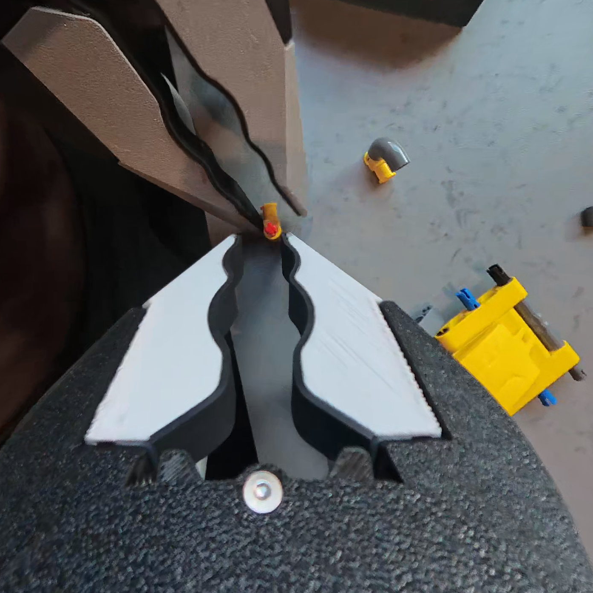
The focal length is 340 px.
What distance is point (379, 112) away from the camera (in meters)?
0.153

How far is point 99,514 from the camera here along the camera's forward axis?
0.049 m

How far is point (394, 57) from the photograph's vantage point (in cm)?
15.3

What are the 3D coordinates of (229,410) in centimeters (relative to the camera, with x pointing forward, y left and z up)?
(7.5, 1.5, -2.4)

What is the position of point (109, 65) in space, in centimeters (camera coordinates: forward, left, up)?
(8.7, 5.3, 6.5)

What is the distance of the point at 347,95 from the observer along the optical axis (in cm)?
15.2

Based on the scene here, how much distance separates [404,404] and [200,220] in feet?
0.488

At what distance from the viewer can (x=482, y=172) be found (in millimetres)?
155

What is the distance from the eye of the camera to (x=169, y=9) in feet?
0.266

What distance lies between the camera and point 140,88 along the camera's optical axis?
3.64 inches

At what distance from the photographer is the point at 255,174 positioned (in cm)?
15.2

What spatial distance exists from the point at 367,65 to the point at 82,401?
17.0 cm

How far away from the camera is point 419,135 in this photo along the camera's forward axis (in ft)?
0.505

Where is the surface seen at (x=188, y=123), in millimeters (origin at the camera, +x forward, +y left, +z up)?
(141, 48, 76)

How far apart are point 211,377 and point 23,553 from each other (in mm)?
38

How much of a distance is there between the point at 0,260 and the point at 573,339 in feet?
0.906

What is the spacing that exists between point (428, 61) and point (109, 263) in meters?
0.236
